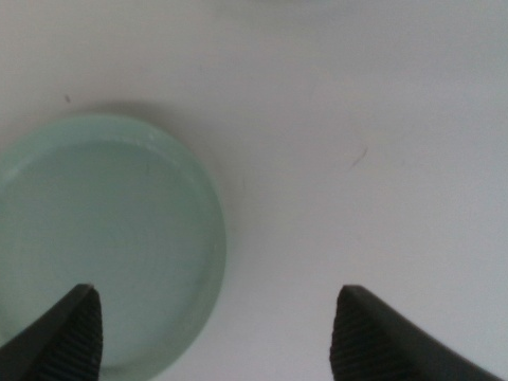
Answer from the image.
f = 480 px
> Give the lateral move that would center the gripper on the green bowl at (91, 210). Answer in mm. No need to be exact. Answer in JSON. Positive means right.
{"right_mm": -75}
